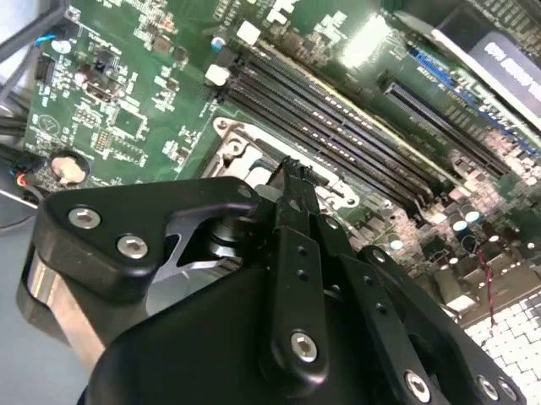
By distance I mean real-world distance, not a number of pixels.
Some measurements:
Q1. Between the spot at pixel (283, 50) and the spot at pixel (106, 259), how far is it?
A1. 134 mm.

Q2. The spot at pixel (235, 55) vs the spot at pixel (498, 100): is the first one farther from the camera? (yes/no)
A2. Yes.

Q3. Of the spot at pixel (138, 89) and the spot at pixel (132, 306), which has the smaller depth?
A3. The spot at pixel (132, 306).

